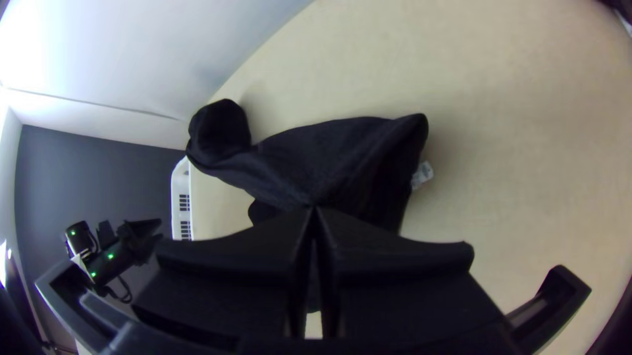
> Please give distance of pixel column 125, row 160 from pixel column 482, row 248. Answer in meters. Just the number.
1.732
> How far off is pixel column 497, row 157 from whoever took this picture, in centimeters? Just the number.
14.1
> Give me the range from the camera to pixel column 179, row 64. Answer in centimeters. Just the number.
59.7
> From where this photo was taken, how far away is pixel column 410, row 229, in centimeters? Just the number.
18.4
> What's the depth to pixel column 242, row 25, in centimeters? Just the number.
50.2
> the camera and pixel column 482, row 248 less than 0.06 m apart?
Nope
